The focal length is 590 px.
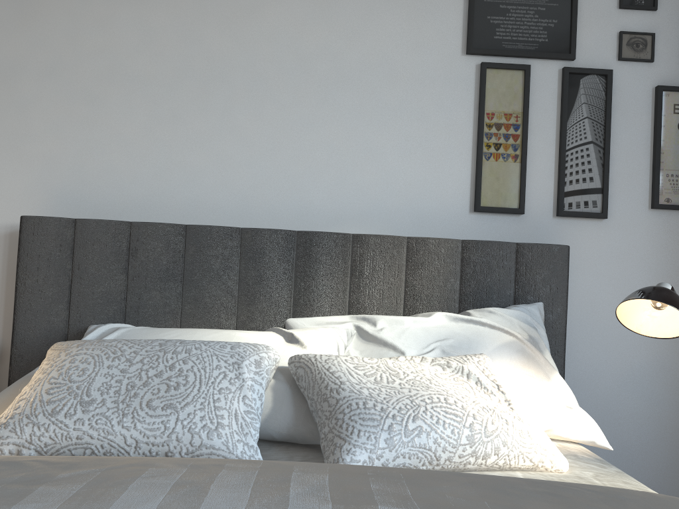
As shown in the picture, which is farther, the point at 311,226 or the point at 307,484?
the point at 311,226

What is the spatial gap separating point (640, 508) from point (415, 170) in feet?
4.22

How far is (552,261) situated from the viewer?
1.80 m

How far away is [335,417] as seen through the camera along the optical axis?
1117mm

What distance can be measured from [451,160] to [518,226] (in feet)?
1.03

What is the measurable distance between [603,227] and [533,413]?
0.83 metres

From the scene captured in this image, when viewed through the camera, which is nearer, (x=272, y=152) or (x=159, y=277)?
(x=159, y=277)

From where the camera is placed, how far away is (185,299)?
5.83 feet

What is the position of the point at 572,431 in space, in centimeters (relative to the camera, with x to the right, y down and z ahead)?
(57, 41, 144)

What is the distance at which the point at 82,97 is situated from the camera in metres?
1.96

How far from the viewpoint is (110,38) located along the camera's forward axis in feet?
6.45

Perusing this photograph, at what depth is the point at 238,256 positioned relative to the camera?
179 centimetres

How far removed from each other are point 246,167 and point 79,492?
138 centimetres

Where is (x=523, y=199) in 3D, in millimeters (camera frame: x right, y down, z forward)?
(610, -217, 1950)

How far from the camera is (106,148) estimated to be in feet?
6.41

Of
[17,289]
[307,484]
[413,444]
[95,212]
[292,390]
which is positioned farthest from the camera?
[95,212]

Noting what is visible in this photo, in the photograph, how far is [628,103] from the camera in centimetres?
199

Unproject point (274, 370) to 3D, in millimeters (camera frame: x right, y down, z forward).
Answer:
(-146, 236, 1312)

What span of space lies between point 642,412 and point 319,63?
1582mm

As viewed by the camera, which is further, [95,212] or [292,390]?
[95,212]

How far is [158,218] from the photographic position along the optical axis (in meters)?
1.95

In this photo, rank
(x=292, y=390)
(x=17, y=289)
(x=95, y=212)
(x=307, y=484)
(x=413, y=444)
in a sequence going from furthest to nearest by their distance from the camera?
(x=95, y=212)
(x=17, y=289)
(x=292, y=390)
(x=413, y=444)
(x=307, y=484)

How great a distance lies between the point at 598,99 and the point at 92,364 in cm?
175
